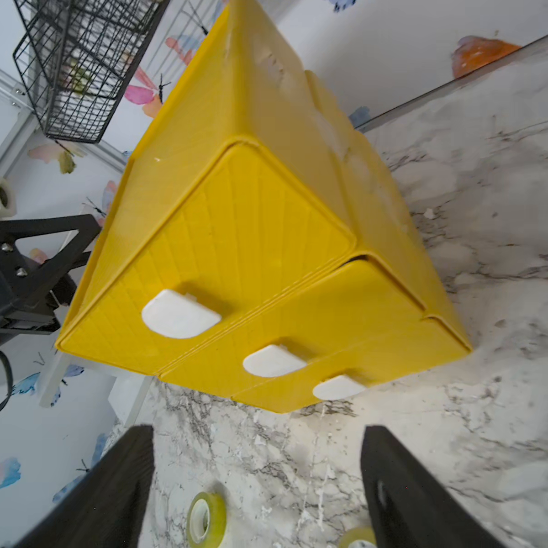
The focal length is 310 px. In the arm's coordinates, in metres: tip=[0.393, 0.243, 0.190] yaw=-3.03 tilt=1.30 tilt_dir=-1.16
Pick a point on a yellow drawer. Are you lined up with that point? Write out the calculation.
Yellow drawer: at (351, 324)
Spot straight below the gripper: (466, 504)
Gap right in the image ≈ 0.004 m
Gap up in the image ≈ 0.072 m
Image right, in the arm's axes = (cos(yaw), sin(yaw)) = (cos(-3.03), sin(-3.03)) = (-0.994, -0.111)
Image up, in the arm's axes = (-sin(yaw), cos(yaw)) = (0.111, -0.994)
Move = gap right × image right + gap up × image up = 0.004 × (-0.994, -0.111) + 0.072 × (0.111, -0.994) = (0.004, -0.072) m
Goal = tip + move = (0.393, 0.243) + (0.004, -0.072) = (0.397, 0.171) m
Distance to move = √(0.004² + (-0.072)²) = 0.072 m
Lined up (within 0.02 m)? 0.072 ≥ 0.02, so no
